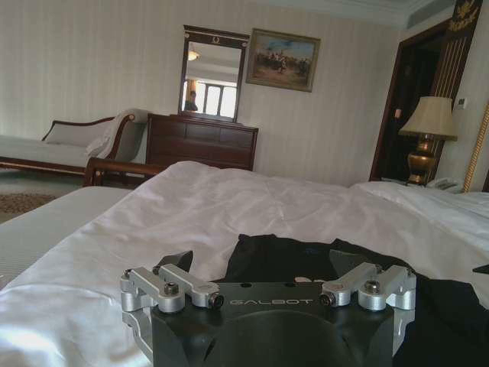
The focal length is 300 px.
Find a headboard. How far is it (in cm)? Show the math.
Location: (177, 138)
Edges: (147, 139), (255, 146)
Apparent size = sqrt((255 - 147)^2 + (146 - 139)^2) = 108 px
Actual size ≈ 112.6 cm
Distance from the camera = focal length * actual size / apparent size = 300 * 112.6 / 108 = 312.8 cm
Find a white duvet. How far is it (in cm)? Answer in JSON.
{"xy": [59, 310], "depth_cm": 34.5}
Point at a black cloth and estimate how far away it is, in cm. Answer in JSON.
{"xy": [447, 334], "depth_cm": 45.6}
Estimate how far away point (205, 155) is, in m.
3.199
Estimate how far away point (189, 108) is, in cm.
350.5
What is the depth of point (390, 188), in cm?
158.6
